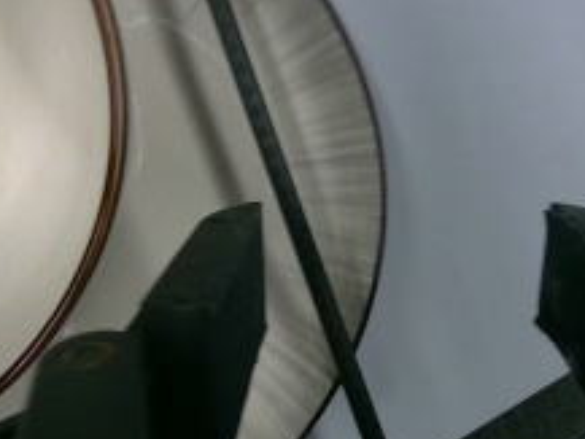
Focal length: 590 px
- Can you tell me whether point 6,22 or point 305,203 is closer to the camera? Format: JSON
- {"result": "point 6,22"}
- How much farther from the viewer is point 521,270 than point 41,391? Measure in centimetres. Roughly is fine. Format: JSON
- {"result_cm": 13}
- Tell me if point 125,22 is beyond 30 centimeters from the camera. Format: JSON
- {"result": false}
